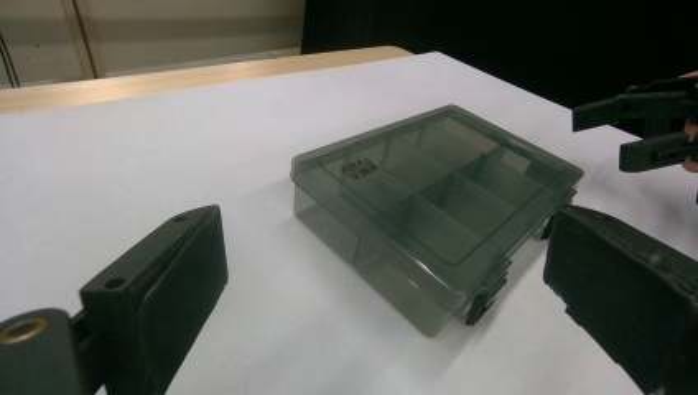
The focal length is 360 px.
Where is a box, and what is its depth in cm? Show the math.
Location: (427, 195)
Endpoints: (352, 138), (510, 257)
Size in pixels = √((510 − 352)² + (257 − 138)²) = 198 px
Actual size ≈ 13.4 cm
Distance from the camera = focal length × actual size / size in pixels = 360 × 13.4 / 198 = 24.4 cm
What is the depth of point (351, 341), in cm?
18.8
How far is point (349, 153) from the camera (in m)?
0.251
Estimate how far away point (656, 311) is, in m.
0.062
